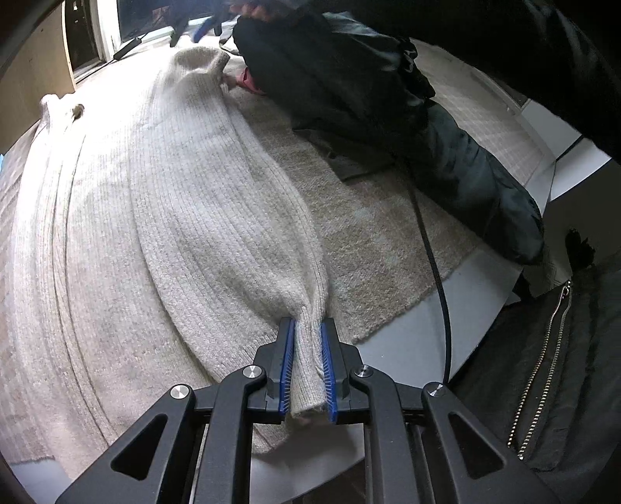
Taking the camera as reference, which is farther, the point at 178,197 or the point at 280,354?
the point at 178,197

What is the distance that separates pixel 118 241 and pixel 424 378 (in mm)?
239

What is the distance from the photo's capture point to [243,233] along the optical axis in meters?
0.141

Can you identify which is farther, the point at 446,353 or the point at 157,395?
the point at 446,353

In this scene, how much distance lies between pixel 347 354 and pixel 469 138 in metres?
0.305

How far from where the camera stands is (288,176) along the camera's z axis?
17.8 cm

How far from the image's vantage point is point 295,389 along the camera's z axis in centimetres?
9.9

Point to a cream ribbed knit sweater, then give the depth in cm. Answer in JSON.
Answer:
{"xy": [175, 213], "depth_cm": 13.6}

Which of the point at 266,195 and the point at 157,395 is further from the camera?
the point at 266,195

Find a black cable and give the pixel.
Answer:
(434, 263)

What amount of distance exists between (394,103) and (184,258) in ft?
0.697

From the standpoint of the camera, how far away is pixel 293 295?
131 millimetres

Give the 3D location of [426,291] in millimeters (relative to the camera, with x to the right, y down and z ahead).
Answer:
(93, 24, 168)

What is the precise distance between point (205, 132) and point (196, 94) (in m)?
0.061

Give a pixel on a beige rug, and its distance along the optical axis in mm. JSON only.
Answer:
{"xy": [369, 224], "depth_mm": 177}

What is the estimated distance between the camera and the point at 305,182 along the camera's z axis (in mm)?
179

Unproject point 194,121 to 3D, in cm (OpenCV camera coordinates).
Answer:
(-10.1, -12.5, 17.1)

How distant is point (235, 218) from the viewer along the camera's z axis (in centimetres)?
14.4

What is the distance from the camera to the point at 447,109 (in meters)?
0.303

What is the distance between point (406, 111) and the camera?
0.596 ft

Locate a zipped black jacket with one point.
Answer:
[543, 368]
